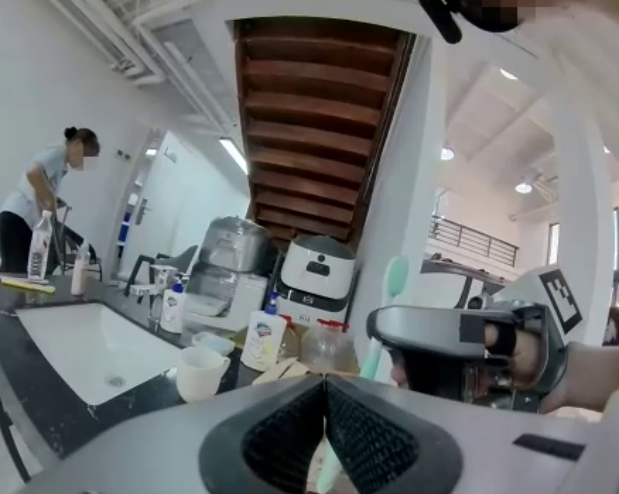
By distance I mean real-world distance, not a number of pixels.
Euclidean the spot at pixel (492,163)–the spot at pixel (198,213): 26.1 feet
spatial distance the spot at pixel (202,189) to the spot at pixel (171,209): 2.6 feet
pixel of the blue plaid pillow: Not in this picture
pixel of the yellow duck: Not visible
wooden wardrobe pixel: No wooden wardrobe in this image
